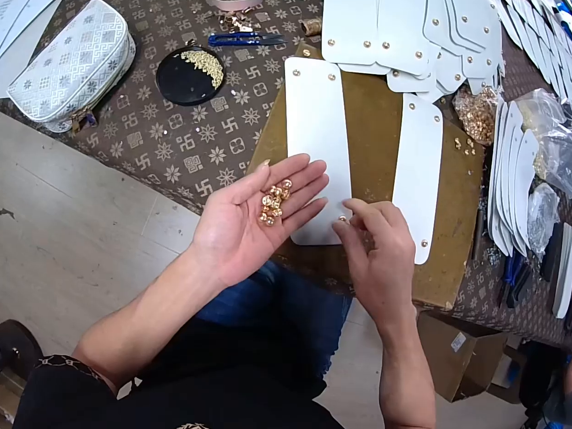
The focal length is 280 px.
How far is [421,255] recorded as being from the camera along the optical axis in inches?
15.28

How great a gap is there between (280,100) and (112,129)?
9.55 inches

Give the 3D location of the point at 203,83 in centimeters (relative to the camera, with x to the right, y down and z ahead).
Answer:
(-11.3, -18.5, 35.3)

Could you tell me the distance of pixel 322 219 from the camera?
1.185ft

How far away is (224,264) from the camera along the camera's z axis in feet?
0.886

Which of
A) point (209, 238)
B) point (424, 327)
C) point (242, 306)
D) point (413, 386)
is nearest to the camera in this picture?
point (209, 238)

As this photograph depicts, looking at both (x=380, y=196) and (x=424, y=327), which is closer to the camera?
(x=380, y=196)

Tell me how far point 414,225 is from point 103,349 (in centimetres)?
45.3

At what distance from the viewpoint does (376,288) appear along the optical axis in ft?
0.915

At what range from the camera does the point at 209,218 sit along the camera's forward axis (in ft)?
0.865

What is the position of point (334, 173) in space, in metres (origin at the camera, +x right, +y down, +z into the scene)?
(0.065, -0.055, 0.372)

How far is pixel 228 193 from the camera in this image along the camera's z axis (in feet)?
0.901

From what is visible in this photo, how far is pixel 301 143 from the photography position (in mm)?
369

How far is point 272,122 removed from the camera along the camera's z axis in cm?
36.4

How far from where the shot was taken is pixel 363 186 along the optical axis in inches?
15.22

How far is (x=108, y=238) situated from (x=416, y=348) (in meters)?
1.110

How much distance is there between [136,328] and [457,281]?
47.8 cm

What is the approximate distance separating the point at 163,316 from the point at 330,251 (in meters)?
0.224

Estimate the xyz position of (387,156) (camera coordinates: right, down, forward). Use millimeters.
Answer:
(153, -85, 393)

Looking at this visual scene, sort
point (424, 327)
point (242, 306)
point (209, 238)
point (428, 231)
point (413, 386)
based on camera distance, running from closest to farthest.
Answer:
point (209, 238) → point (413, 386) → point (428, 231) → point (242, 306) → point (424, 327)

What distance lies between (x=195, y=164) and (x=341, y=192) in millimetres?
197

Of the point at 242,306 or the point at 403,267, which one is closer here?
the point at 403,267

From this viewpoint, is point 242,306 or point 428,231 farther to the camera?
point 242,306
